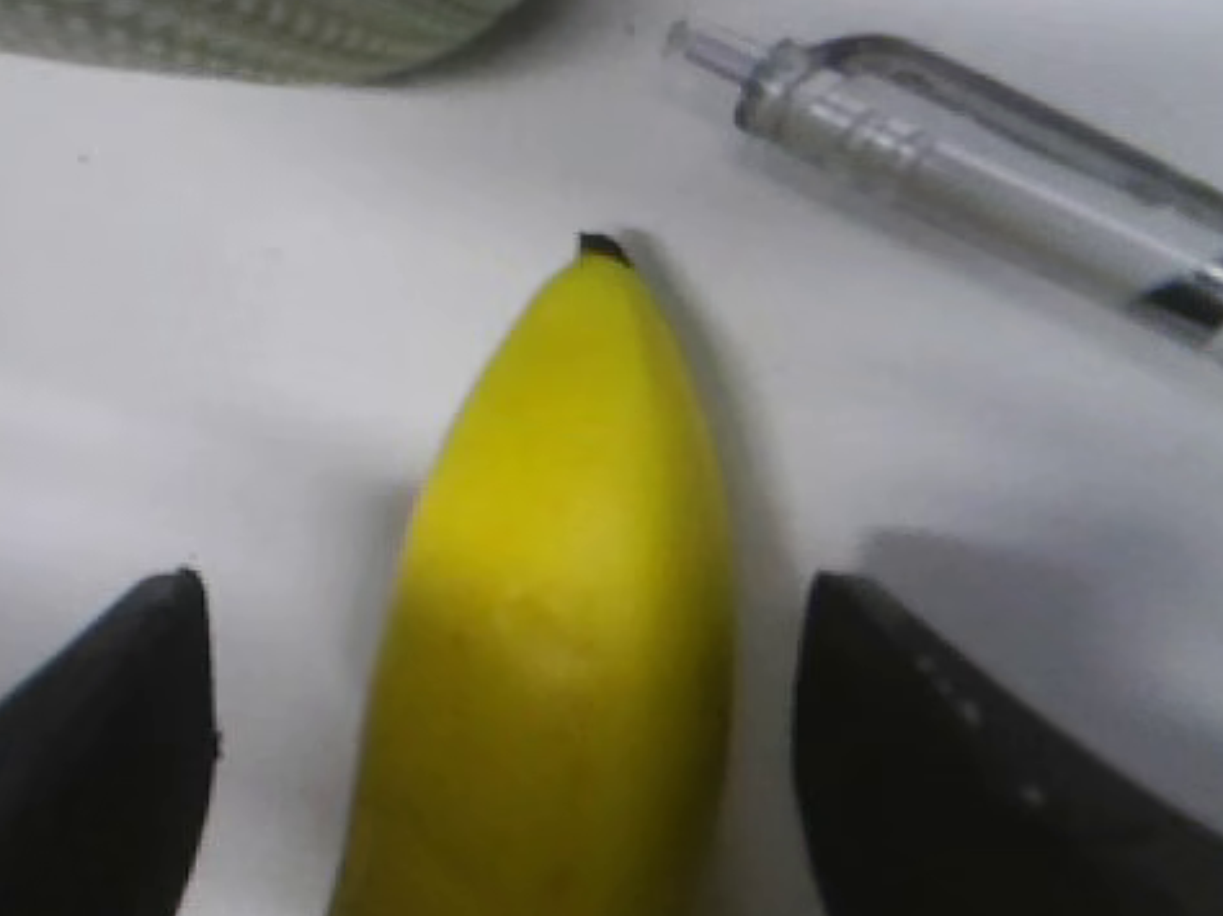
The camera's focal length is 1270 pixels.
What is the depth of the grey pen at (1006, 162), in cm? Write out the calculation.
Actual size ~ 1.5 cm
Edge pixels: (969, 241), (1035, 101)
Size in the image = sqrt((1035 - 969)**2 + (241 - 101)**2) = 155 px
Depth = focal length * actual size / size in the image = 1270 * 1.5 / 155 = 12.3 cm
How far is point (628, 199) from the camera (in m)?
0.140
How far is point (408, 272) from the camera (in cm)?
14.9
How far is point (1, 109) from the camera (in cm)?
17.3
